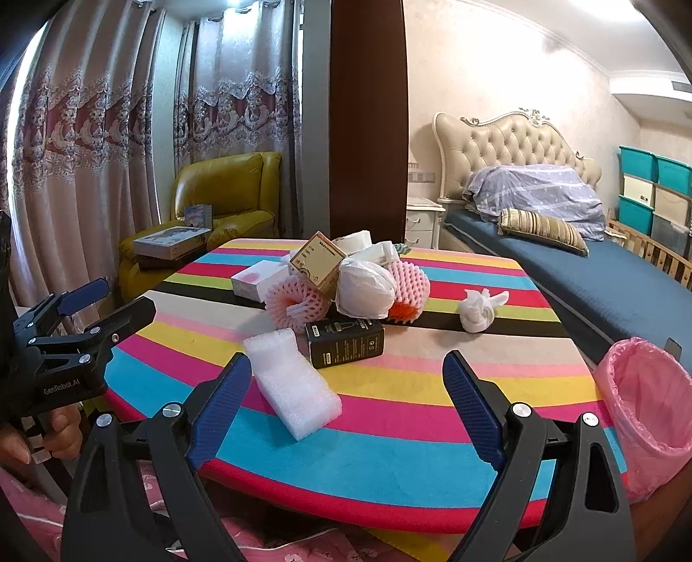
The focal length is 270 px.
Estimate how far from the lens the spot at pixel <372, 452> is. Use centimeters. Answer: Close to 19.6cm.
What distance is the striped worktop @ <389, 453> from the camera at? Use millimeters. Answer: Its depth is about 194mm.
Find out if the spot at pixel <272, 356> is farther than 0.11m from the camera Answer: Yes.
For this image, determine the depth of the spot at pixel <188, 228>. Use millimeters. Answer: It's 1393mm away.
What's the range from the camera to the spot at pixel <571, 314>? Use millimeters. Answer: The camera is 727mm from the spot at pixel <571, 314>.
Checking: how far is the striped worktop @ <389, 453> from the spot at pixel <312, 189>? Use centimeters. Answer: ~173.1cm
